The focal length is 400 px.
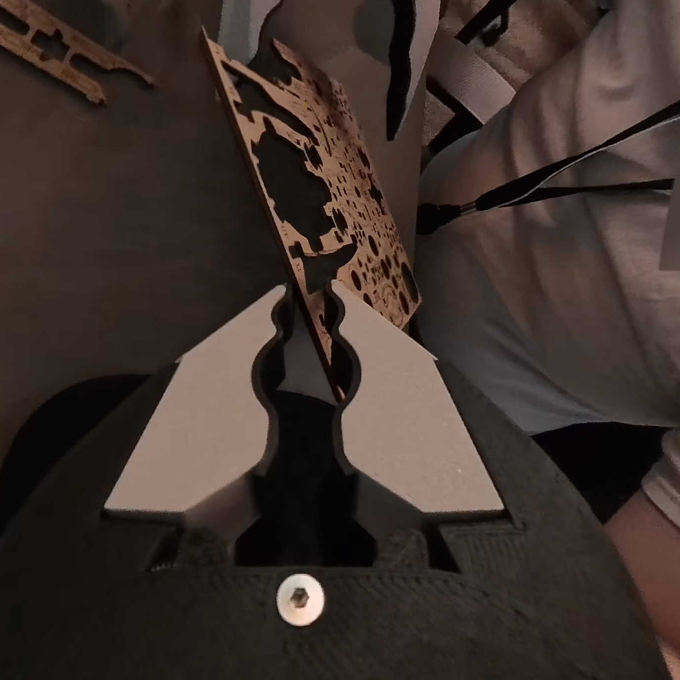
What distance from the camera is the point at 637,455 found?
459mm

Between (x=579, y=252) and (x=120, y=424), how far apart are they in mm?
353

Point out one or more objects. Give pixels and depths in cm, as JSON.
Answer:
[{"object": "wooden strip remnant", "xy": [32, 36], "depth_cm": 17.3}, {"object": "thin laser-cut wooden sheet", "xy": [326, 180], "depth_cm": 19.2}]

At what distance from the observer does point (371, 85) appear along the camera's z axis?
11.58 inches

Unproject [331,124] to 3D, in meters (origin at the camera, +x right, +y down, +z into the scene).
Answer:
(-0.006, -0.123, 0.221)

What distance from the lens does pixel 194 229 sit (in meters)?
0.215

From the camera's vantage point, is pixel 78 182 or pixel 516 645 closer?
pixel 516 645

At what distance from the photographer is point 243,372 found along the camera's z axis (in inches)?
3.61

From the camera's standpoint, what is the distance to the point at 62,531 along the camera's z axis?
0.060 meters

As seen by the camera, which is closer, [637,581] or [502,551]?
[502,551]

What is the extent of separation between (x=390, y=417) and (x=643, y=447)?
1.601 ft

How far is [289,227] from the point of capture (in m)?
0.143

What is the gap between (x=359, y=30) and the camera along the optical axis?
0.817 ft

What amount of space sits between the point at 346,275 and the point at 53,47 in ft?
0.607

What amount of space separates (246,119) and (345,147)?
0.101m

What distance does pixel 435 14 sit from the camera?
0.216 meters

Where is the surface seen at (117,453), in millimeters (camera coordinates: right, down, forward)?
(-41, 21, 72)

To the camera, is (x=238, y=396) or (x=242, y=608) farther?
(x=238, y=396)
